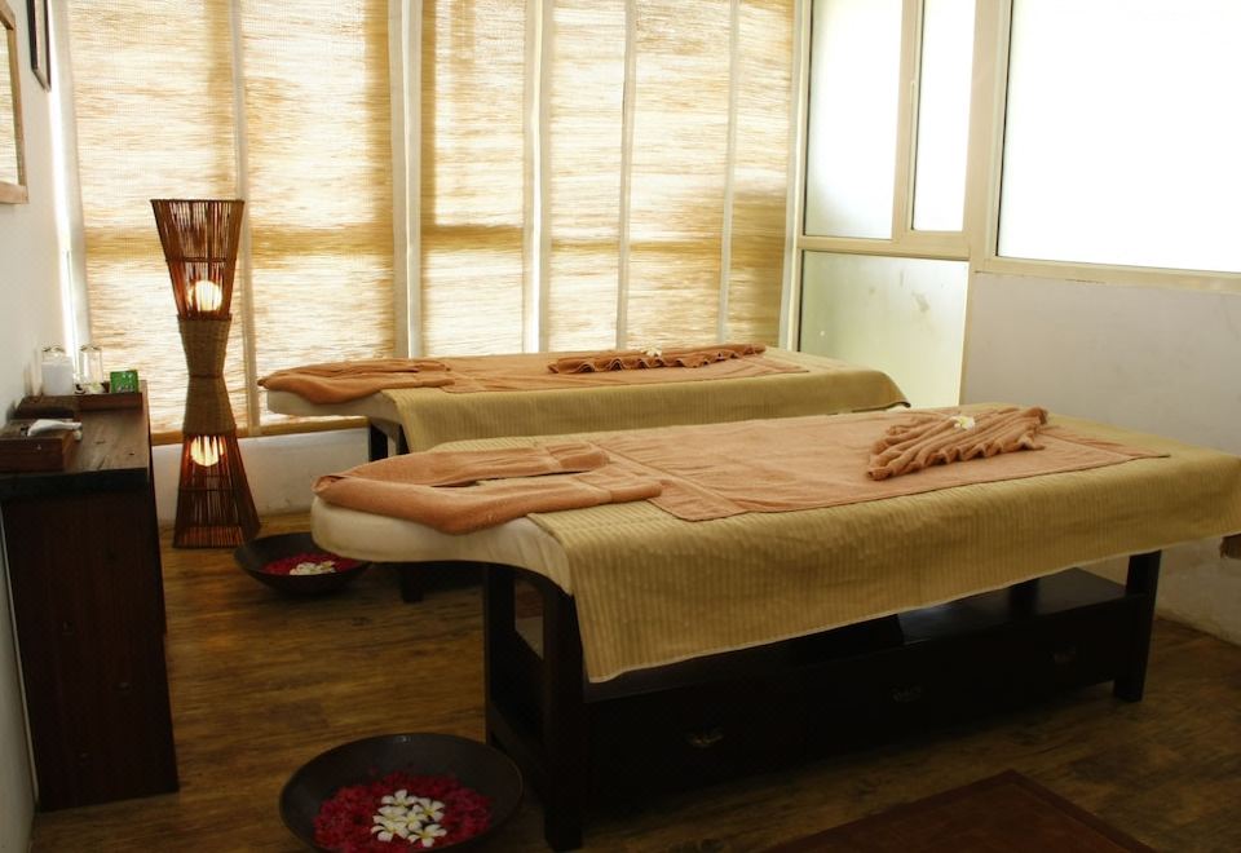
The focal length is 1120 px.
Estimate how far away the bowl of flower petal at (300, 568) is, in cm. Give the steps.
Edges: (234, 552), (365, 568)
True span ≈ 38.0 cm
Apparent span = √((365 − 234)² + (568 − 552)²) = 132 px
Depth = focal length × true span ÷ apparent span = 1120 × 38.0 ÷ 132 = 322.4 cm
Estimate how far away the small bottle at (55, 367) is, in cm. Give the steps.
Edges: (57, 345), (57, 396)
True span ≈ 12.0 cm
Apparent span = 396 − 345 = 51 px
Depth = focal length × true span ÷ apparent span = 1120 × 12.0 ÷ 51 = 263.5 cm
